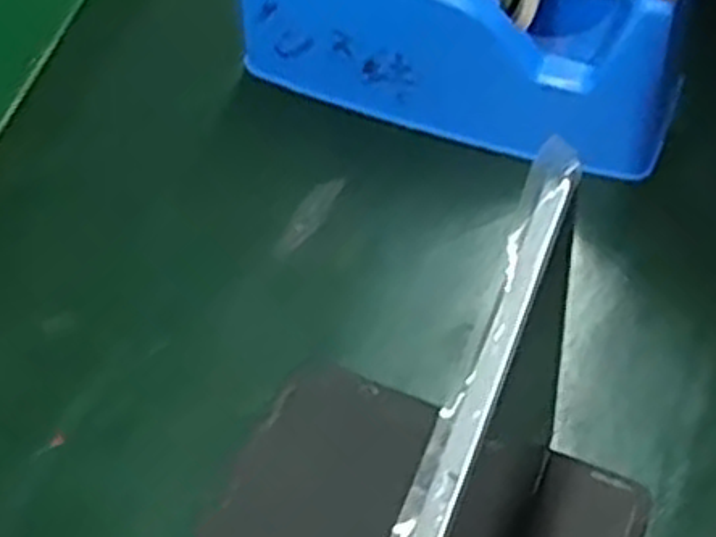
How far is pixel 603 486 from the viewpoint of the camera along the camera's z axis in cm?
37.0

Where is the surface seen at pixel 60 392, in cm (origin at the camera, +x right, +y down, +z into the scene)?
(-12.4, 5.3, 41.7)

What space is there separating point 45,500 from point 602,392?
22.9 centimetres

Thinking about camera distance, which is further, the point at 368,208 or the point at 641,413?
the point at 368,208

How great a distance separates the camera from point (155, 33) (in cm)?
51.2

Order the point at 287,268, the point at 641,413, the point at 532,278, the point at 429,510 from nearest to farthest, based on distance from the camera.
the point at 429,510
the point at 532,278
the point at 641,413
the point at 287,268

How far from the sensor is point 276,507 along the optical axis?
0.372 meters

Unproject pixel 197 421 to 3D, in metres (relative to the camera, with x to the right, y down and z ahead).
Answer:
(-0.065, 0.063, 0.400)

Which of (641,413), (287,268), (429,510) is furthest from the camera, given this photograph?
(287,268)

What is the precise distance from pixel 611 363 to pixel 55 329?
0.239m

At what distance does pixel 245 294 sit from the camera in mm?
437

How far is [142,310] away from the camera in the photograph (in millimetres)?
438

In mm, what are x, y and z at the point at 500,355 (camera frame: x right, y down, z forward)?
(32, 20, 220)

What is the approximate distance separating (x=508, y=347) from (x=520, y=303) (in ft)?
0.035

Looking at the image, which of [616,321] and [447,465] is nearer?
[447,465]

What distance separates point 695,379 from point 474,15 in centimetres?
17.6

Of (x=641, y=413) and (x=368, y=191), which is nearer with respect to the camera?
(x=641, y=413)

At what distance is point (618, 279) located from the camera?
0.431m

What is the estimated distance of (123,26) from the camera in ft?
1.677

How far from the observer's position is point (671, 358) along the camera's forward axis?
41.1 cm

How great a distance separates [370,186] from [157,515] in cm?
17.8

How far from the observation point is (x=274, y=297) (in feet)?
1.429

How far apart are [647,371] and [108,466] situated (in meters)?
0.225
